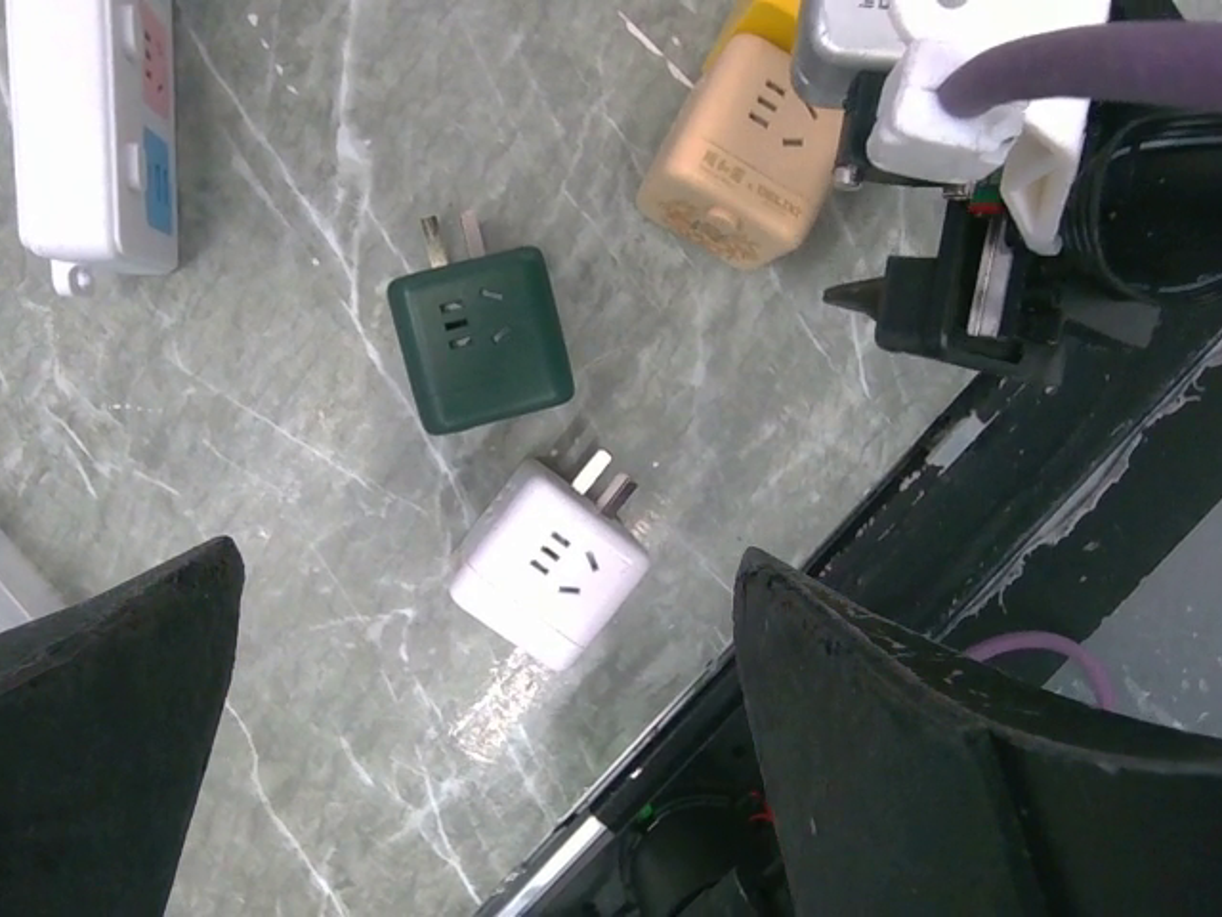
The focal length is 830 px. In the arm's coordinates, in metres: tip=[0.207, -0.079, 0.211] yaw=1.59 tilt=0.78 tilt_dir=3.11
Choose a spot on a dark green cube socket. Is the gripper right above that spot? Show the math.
Dark green cube socket: at (474, 306)
Spot straight below the gripper: (480, 452)
Offset right in the image ≈ -0.003 m
Offset up in the image ≈ 0.056 m
Image right, in the arm's axes = (cos(yaw), sin(yaw)) = (cos(1.59), sin(1.59)) = (-0.019, 1.000)
Image up, in the arm's axes = (-sin(yaw), cos(yaw)) = (-1.000, -0.019)
Move = offset right × image right + offset up × image up = -0.003 × (-0.019, 1.000) + 0.056 × (-1.000, -0.019) = (-0.056, -0.004) m
Target = tip + move = (0.207, -0.079) + (-0.056, -0.004) = (0.151, -0.083) m
Distance to move = √((-0.056)² + (-0.004)²) = 0.056 m
Lined up (within 0.02 m)? 0.056 ≥ 0.02, so no
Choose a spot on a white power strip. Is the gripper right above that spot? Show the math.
White power strip: at (86, 46)
Spot straight below the gripper: (480, 452)
Offset right in the image ≈ -0.122 m
Offset up in the image ≈ 0.130 m
Image right, in the arm's axes = (cos(yaw), sin(yaw)) = (cos(1.59), sin(1.59)) = (-0.019, 1.000)
Image up, in the arm's axes = (-sin(yaw), cos(yaw)) = (-1.000, -0.019)
Move = offset right × image right + offset up × image up = -0.122 × (-0.019, 1.000) + 0.130 × (-1.000, -0.019) = (-0.128, -0.124) m
Target = tip + move = (0.207, -0.079) + (-0.128, -0.124) = (0.079, -0.203) m
Distance to move = √((-0.128)² + (-0.124)²) = 0.178 m
Lined up (within 0.02 m)? 0.178 ≥ 0.02, so no
